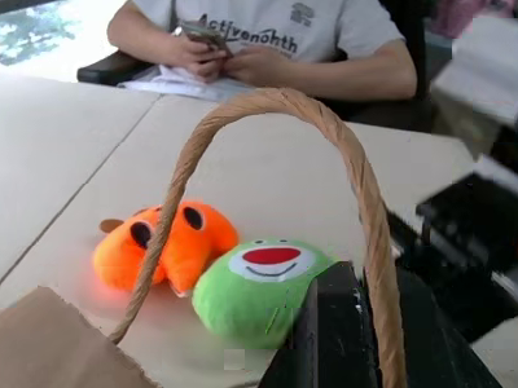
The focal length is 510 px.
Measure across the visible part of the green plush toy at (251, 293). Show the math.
True size ≈ 7.6 cm
Opposite edges: (224, 336), (286, 239)
Size in the image = sqrt((286 - 224)^2 + (336 - 239)^2) = 115 px
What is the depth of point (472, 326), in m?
0.182
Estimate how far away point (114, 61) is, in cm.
100.2
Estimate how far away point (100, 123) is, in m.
0.574
